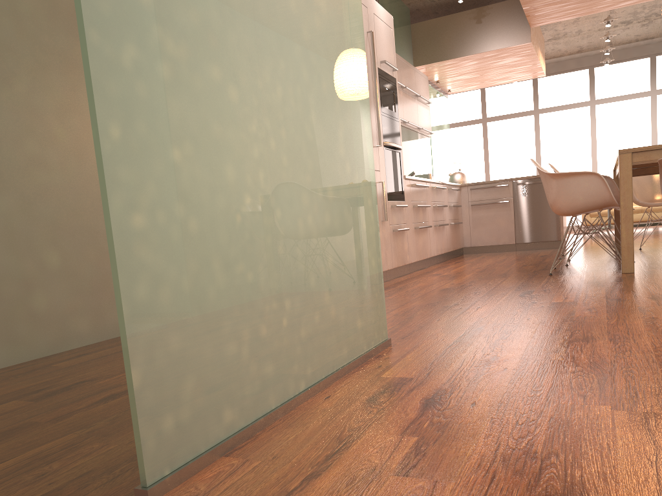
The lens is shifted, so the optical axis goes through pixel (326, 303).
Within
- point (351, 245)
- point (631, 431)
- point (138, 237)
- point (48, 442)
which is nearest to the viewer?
point (138, 237)

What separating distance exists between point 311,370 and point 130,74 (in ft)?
2.96

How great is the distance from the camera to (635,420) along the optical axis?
3.97 feet

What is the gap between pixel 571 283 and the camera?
353cm

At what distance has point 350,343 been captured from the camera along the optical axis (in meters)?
1.87

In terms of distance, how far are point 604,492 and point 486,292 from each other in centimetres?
265

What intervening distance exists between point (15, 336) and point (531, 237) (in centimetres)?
600

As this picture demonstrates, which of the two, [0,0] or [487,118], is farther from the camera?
[487,118]

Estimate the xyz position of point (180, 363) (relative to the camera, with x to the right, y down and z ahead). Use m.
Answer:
(-0.29, 0.12, 1.12)

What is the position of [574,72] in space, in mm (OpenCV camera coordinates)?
(4789, -4465, 11031)

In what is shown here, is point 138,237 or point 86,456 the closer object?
point 138,237

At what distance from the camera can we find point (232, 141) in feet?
4.27

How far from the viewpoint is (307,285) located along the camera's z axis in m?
1.61

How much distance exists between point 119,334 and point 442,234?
4.23 meters

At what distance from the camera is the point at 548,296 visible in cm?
308

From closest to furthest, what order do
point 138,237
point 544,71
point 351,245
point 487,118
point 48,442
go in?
point 138,237 < point 48,442 < point 351,245 < point 544,71 < point 487,118

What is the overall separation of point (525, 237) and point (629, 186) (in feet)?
10.9

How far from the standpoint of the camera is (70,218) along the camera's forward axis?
2783 mm

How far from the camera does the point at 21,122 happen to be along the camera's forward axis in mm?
2557

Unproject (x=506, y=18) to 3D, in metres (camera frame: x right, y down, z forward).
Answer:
(2.33, -3.70, 7.39)

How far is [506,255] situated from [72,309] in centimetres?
502

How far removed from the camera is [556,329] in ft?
7.25

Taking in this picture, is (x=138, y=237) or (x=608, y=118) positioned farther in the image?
(x=608, y=118)
